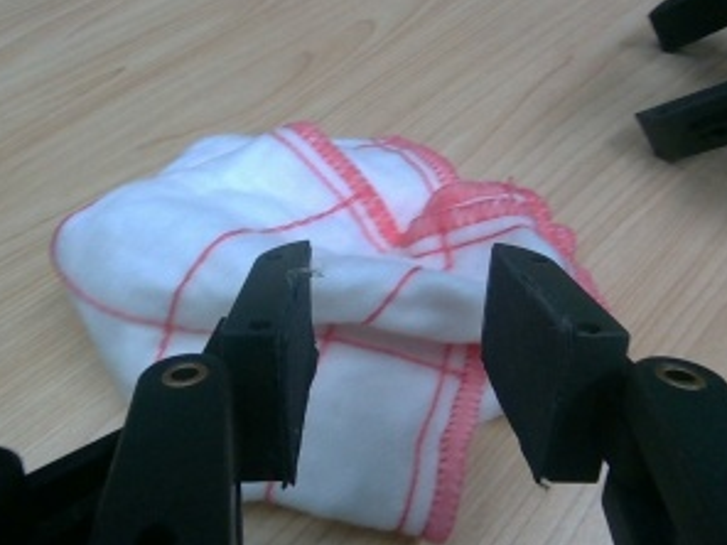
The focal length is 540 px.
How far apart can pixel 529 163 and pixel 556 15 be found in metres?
0.12

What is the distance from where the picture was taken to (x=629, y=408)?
0.07 meters

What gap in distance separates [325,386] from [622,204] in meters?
0.14

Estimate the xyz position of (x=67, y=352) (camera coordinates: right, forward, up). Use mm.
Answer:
(-101, 180, -27)

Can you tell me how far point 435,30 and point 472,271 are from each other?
178mm

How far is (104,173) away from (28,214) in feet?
0.11

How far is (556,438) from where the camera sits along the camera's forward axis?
7.9cm

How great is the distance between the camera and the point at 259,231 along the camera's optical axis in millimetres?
148

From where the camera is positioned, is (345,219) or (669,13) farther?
(669,13)

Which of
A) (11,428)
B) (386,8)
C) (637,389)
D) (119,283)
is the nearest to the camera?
(637,389)

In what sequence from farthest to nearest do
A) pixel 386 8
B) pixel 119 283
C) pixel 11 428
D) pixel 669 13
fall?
pixel 386 8 → pixel 669 13 → pixel 11 428 → pixel 119 283

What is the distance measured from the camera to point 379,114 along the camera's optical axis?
244mm

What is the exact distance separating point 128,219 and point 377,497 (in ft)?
0.33

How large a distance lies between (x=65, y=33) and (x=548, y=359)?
314 mm

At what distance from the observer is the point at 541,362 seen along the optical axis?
8.2 cm

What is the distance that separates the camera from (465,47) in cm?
27.1

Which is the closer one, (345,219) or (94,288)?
(94,288)

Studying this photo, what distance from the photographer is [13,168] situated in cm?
22.8

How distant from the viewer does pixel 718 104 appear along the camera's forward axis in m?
0.20

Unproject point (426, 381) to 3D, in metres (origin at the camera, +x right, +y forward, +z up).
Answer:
(0.017, 0.147, -0.030)

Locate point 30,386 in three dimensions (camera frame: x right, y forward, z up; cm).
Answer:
(-11.0, 17.3, -3.8)

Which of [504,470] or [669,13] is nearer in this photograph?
[504,470]

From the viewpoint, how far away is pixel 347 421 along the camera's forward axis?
0.464ft
